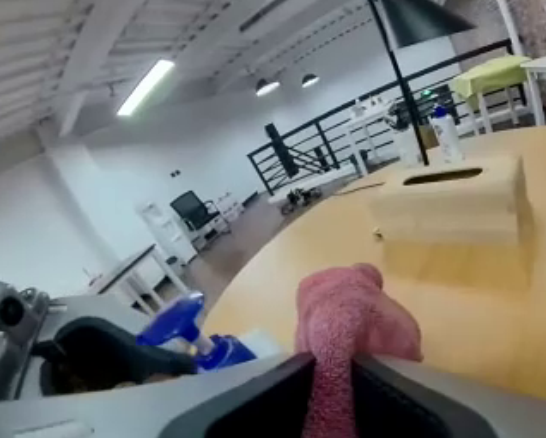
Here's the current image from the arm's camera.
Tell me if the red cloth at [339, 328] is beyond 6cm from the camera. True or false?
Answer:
True
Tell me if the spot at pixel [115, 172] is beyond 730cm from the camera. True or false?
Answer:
False
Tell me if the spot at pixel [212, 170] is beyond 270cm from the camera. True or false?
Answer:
True
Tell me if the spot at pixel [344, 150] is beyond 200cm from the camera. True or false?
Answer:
True
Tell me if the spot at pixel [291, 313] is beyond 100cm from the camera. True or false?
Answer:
False
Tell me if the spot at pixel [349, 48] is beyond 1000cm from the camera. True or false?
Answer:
False
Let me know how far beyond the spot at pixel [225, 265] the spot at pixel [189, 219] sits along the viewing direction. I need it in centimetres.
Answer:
118cm, approximately.
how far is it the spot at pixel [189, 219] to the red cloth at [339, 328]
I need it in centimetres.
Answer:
About 450cm, straight-line.
